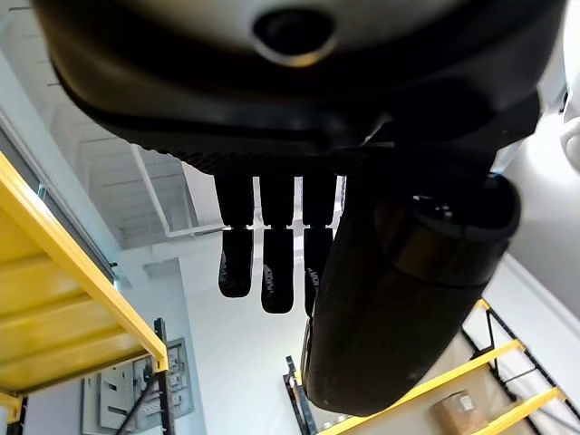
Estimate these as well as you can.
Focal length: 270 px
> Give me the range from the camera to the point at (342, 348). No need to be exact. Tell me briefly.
The point at (342, 348) is at a depth of 3 inches.
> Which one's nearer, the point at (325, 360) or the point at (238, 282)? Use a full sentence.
In the comparison between the point at (325, 360) and the point at (238, 282), the closer to the camera is the point at (325, 360).
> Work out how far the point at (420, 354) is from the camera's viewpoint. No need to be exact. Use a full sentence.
The distance from the camera to the point at (420, 354) is 3 inches.
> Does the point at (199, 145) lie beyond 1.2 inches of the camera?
yes
